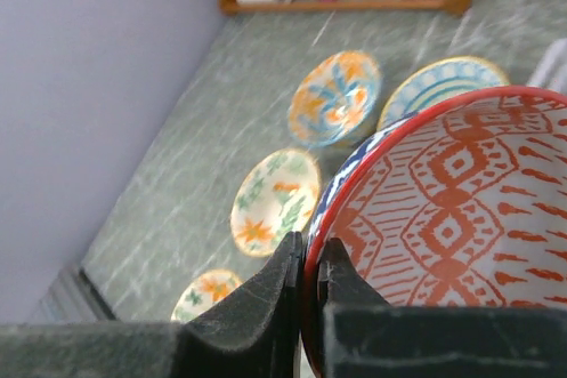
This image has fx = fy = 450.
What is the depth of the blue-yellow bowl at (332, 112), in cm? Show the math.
Actual size: about 9.8 cm
Edges: (293, 99), (377, 99)
Apparent size = 377 - 293 = 84 px
Distance = focal length * actual size / apparent size = 450 * 9.8 / 84 = 52.5 cm
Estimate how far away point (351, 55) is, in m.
0.50
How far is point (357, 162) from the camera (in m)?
0.13
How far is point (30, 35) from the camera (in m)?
0.67
